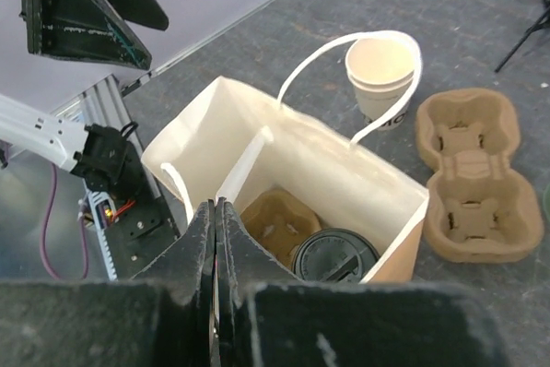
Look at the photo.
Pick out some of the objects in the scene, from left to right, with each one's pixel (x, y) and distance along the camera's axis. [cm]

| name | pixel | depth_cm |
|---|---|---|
| white paper bag | [237, 141] | 43.8 |
| brown cardboard cup carrier | [276, 219] | 56.0 |
| black cup lid | [329, 254] | 39.6 |
| white paper cup | [380, 71] | 49.6 |

